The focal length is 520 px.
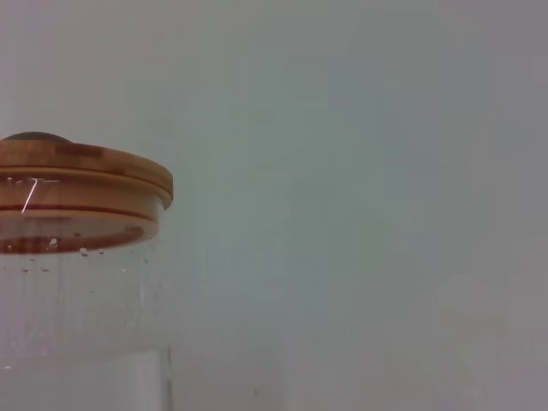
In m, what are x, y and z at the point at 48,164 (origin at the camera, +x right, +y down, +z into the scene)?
(-0.110, -0.020, 0.248)

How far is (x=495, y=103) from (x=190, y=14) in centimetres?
30.8

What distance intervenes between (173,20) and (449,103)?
281mm

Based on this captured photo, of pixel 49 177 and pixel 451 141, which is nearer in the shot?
pixel 49 177

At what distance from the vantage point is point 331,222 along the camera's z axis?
0.475 metres

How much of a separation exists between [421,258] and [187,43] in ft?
0.996

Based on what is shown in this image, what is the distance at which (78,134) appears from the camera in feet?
1.619

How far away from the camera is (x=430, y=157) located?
0.486m

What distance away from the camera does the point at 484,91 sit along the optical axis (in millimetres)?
498

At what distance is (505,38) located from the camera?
50.8 centimetres

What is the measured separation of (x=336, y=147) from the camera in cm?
48.9

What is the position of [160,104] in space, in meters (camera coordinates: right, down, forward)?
(-0.114, -0.099, 0.499)

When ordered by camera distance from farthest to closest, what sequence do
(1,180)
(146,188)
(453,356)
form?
(453,356), (146,188), (1,180)

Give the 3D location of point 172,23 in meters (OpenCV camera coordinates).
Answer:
(-0.106, -0.181, 0.517)

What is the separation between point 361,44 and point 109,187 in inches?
12.98

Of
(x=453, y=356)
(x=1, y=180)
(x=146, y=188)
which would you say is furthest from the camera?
(x=453, y=356)

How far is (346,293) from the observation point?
0.463 metres

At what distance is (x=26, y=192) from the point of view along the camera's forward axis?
0.248 meters

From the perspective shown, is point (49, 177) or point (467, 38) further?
point (467, 38)

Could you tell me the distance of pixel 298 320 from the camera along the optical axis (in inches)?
18.09

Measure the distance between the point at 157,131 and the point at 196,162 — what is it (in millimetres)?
48

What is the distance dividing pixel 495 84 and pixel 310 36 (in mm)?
183
